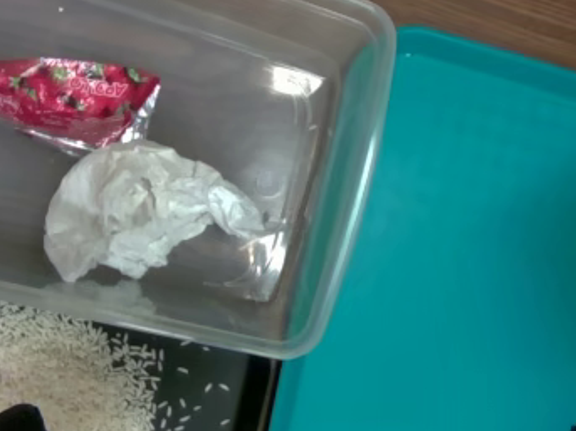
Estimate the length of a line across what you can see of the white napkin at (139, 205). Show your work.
Actual size: about 10.6 cm
Opposite edges: (44, 239), (221, 177)
Apparent size = sqrt((221 - 44)^2 + (239 - 177)^2) = 188 px
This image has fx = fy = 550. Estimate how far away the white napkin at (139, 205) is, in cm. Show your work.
Distance = focal length * actual size / apparent size = 550 * 10.6 / 188 = 31.0 cm
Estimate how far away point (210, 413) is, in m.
0.367
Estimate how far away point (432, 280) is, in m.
0.391
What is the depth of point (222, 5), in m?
0.328
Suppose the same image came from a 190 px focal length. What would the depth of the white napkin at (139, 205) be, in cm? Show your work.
Distance = focal length * actual size / apparent size = 190 * 10.6 / 188 = 10.7 cm
